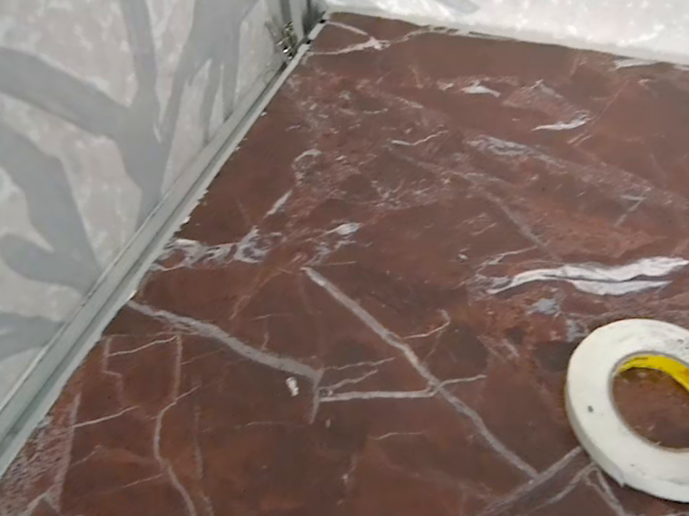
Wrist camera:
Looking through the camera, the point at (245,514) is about 24 centimeters away.
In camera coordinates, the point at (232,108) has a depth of 48 centimeters.
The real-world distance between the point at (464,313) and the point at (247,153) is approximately 16 centimeters.
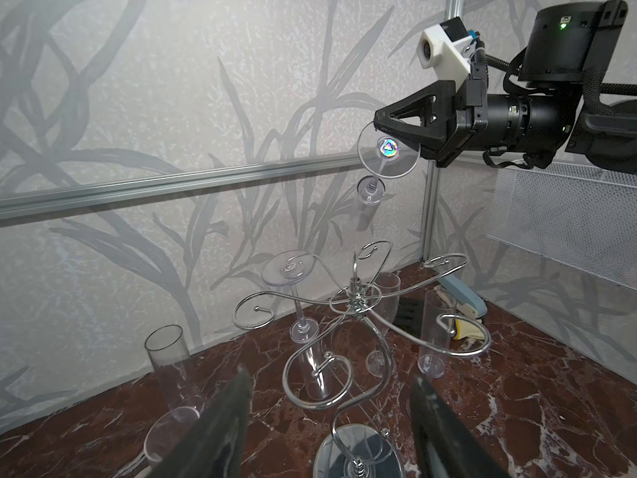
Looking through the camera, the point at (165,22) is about 48 centimeters away.
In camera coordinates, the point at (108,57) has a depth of 46 centimeters.
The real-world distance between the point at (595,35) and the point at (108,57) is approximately 65 centimeters.
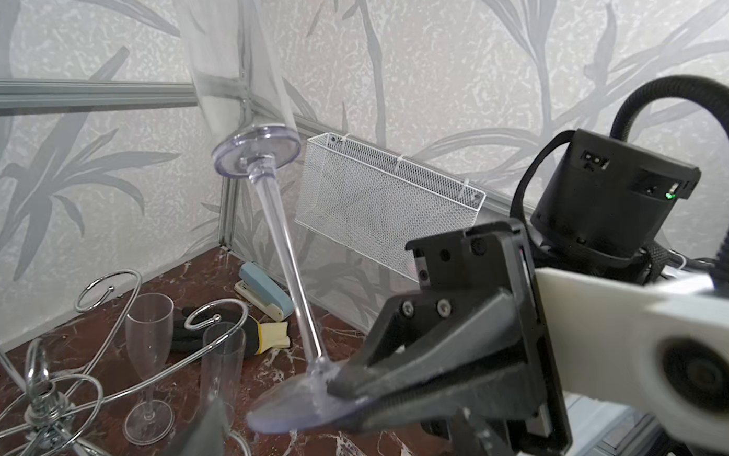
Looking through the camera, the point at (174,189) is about 78 centimeters away.
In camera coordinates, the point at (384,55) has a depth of 70 centimeters.
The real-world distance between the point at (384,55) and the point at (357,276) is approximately 47 centimeters.
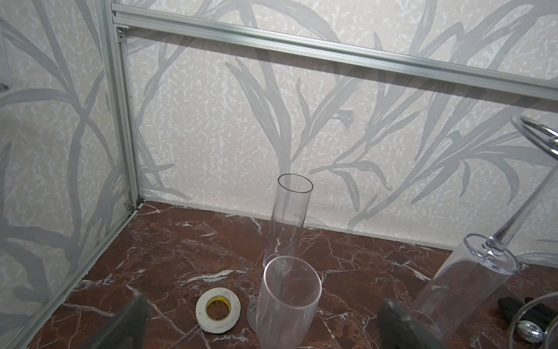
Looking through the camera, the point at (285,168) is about 61 centimeters away.
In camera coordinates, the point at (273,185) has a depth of 63 centimeters.
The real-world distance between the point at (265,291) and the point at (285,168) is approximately 42 centimeters.
